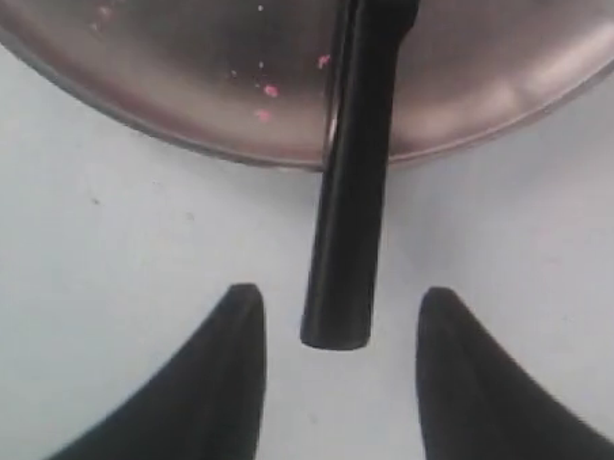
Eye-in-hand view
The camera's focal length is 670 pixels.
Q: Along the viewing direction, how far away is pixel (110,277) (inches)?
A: Around 9.3 inches
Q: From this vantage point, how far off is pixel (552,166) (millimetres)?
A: Around 235 millimetres
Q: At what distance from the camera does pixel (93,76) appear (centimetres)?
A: Around 20.0 centimetres
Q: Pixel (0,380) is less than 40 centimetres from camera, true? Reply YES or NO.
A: YES
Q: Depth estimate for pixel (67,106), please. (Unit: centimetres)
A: Around 21.4 centimetres
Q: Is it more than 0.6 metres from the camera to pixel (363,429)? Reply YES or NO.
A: NO
